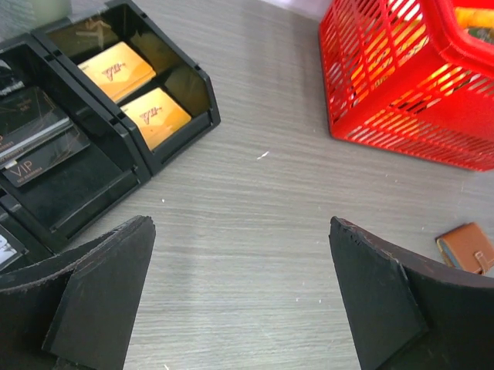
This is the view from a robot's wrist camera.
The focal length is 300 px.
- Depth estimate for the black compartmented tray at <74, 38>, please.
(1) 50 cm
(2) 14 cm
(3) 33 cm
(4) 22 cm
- (3)
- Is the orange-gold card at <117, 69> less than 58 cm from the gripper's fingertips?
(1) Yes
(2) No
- (1)
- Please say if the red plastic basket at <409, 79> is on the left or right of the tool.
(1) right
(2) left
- (1)
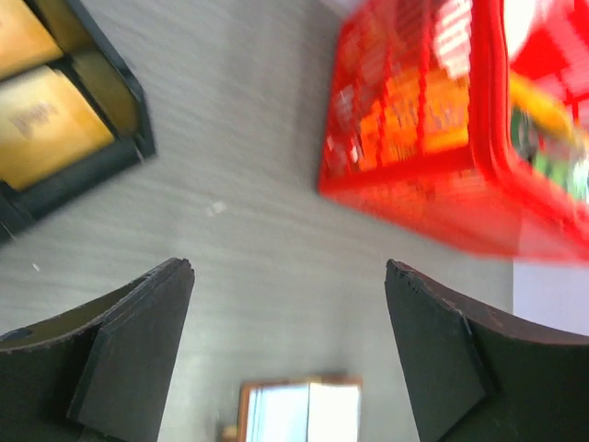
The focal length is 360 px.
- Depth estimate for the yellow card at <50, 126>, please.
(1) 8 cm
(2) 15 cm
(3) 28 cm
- (3)
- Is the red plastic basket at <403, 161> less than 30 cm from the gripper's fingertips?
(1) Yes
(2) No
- (1)
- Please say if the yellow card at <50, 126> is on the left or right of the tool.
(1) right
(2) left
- (2)
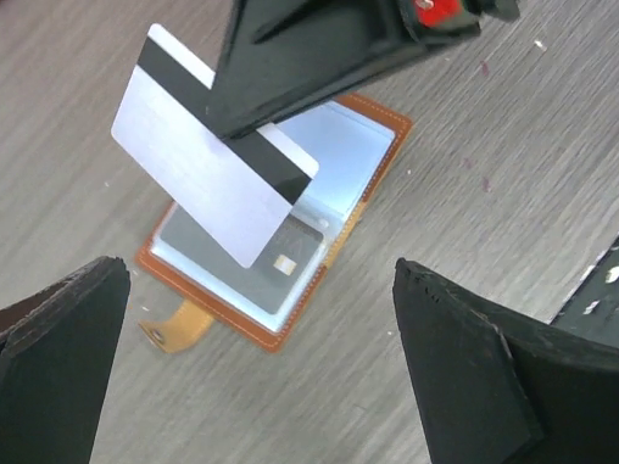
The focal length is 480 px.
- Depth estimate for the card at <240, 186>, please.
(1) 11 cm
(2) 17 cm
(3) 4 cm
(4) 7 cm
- (2)
